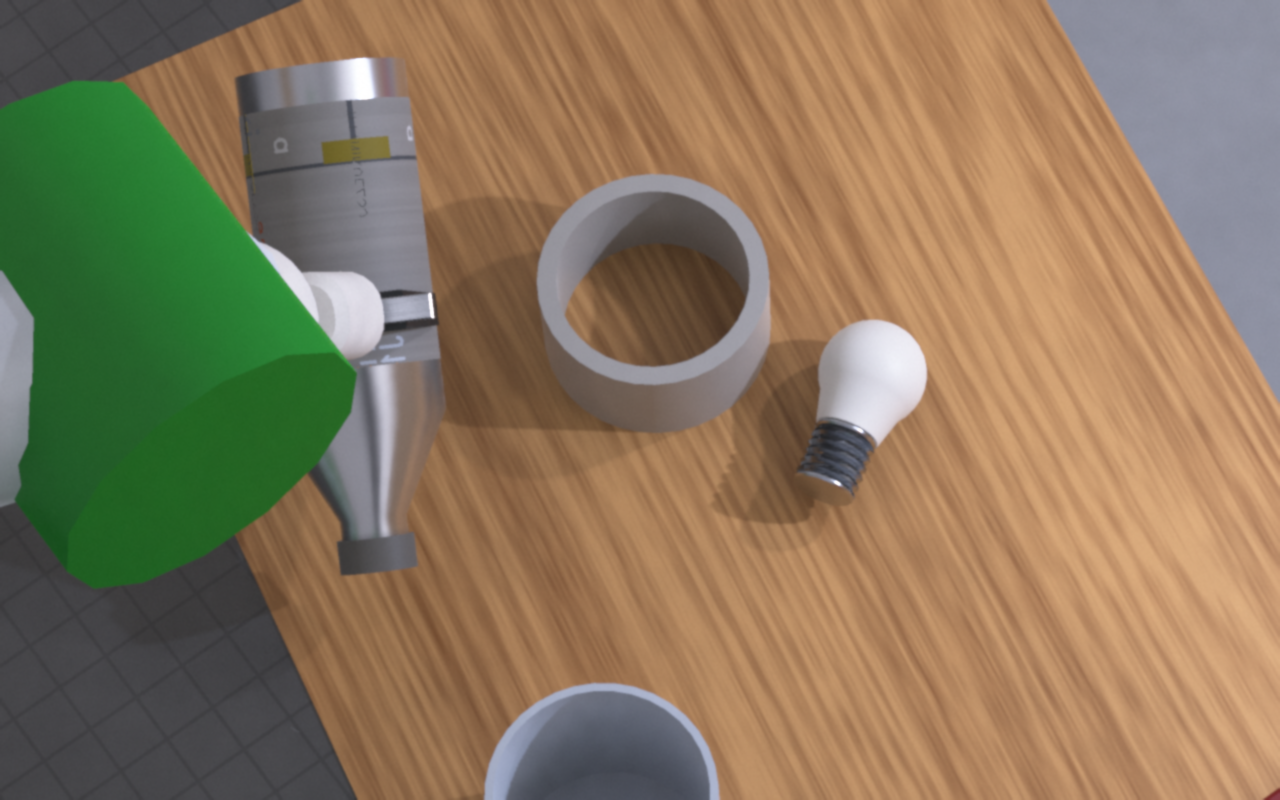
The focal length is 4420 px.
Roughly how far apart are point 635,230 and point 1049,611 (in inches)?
8.97

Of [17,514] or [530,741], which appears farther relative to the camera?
[17,514]

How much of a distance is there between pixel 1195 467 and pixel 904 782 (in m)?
0.17

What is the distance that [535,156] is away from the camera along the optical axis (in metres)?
1.81

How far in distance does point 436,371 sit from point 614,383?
76mm

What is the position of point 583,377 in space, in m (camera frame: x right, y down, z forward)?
(-0.022, -0.009, 1.731)

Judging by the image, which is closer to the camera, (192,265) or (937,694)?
(192,265)

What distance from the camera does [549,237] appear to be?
174.1cm

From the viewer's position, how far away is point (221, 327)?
4.422ft

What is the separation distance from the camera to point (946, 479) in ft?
5.72

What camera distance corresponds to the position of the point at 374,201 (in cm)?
166.6

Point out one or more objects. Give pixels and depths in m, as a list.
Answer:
- bottle [369, 227]: 1.664 m

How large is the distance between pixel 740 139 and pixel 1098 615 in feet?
0.82

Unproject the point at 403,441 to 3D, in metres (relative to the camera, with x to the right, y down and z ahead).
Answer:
(-0.090, 0.016, 1.673)

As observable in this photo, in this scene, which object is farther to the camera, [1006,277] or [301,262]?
[1006,277]

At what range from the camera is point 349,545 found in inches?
66.29

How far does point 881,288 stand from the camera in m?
1.78

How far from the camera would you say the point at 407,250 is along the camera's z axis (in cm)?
167.4
